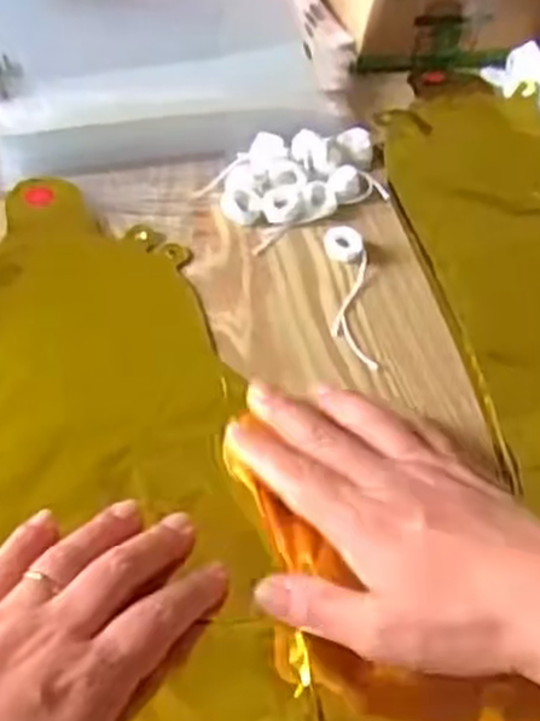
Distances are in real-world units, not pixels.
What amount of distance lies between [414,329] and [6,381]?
0.207 m

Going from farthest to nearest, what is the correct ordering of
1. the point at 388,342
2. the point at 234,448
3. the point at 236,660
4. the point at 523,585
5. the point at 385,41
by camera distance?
1. the point at 385,41
2. the point at 388,342
3. the point at 234,448
4. the point at 236,660
5. the point at 523,585

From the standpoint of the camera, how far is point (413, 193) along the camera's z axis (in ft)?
1.791

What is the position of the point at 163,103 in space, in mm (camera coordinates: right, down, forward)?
(-65, -157, 566)

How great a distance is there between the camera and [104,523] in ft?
1.222

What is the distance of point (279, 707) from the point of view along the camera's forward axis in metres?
0.347

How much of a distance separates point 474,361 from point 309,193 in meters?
0.134

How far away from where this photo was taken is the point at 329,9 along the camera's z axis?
0.628 metres

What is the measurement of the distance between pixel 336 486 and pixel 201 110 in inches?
11.52

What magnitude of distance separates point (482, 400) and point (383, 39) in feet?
0.872

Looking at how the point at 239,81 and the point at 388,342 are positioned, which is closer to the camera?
the point at 388,342

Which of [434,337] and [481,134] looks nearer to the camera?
[434,337]

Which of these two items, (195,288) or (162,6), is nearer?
(195,288)

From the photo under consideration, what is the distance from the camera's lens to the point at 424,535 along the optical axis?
345 mm

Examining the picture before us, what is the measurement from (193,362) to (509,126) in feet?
0.889

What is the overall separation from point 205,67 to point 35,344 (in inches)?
9.44

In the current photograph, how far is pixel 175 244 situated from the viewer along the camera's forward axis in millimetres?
497

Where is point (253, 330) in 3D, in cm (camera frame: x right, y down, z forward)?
(-0.9, -1.5, 46.7)

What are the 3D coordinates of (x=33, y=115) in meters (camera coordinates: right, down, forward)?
(-0.139, -0.144, 0.539)

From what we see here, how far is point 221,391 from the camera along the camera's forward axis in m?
0.438

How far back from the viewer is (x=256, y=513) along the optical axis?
0.402 meters

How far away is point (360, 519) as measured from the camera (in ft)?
1.170

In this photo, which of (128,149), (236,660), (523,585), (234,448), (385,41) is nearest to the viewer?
(523,585)
